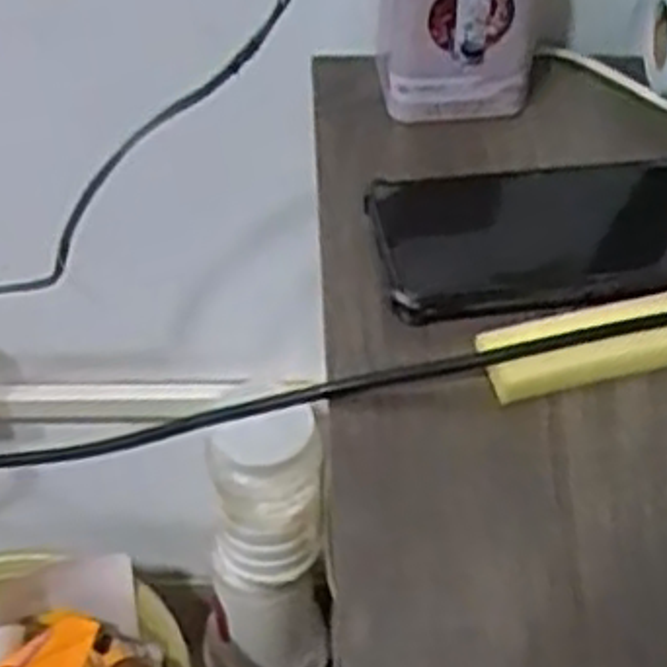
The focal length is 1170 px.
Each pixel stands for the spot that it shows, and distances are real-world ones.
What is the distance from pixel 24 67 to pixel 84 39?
47 mm

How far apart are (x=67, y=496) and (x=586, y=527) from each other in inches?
24.23

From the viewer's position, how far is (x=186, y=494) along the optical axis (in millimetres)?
978

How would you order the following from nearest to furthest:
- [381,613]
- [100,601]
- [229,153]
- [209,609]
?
[381,613] → [229,153] → [100,601] → [209,609]

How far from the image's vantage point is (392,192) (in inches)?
21.23

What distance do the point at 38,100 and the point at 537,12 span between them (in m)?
0.354

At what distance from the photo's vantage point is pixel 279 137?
67.7cm

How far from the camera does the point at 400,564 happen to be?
43.2 centimetres

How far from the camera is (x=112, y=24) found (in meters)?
0.720

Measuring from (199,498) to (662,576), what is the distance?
596mm

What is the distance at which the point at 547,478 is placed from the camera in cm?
45.9

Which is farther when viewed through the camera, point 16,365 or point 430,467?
point 16,365

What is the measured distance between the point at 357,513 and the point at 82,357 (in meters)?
0.445

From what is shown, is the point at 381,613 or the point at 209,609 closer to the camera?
the point at 381,613

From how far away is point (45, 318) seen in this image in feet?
2.696

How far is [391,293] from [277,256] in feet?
0.931

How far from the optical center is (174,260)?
774mm

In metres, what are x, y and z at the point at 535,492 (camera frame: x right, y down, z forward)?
(0.080, 0.063, 0.455)

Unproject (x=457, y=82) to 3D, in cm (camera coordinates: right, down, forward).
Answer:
(6.0, -12.2, 57.3)

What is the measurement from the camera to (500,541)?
44.0 centimetres

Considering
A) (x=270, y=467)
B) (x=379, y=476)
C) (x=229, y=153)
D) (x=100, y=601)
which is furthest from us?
(x=100, y=601)

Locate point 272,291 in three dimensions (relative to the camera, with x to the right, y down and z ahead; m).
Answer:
(-0.041, -0.028, 0.800)
